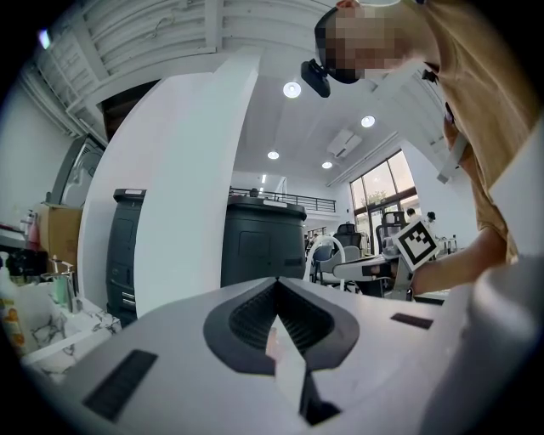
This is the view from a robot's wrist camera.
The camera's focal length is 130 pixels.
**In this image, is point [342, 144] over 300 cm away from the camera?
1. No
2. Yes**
2

